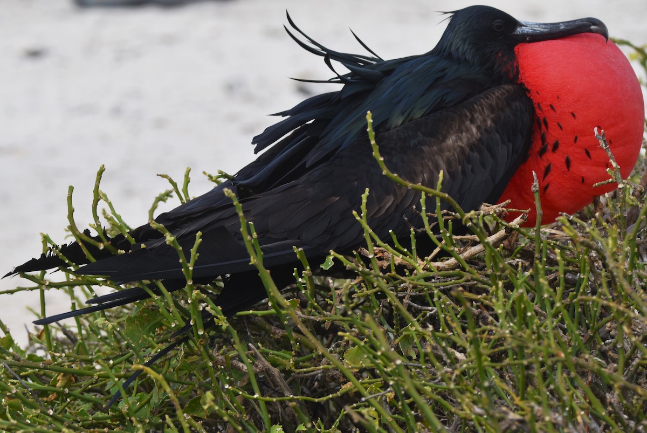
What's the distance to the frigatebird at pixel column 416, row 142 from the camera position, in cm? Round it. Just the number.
144
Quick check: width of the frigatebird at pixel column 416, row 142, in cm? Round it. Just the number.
29
